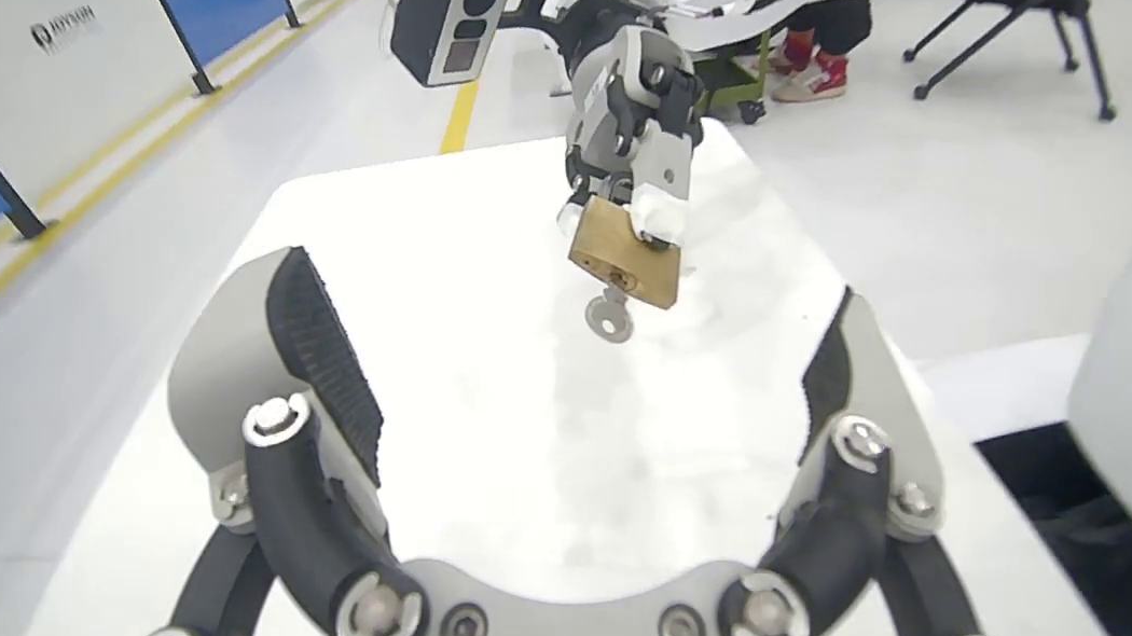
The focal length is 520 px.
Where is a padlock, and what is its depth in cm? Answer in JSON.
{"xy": [626, 254], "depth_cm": 19.5}
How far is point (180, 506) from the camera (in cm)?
33.2
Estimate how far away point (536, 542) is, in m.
0.297
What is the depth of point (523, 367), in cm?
39.9
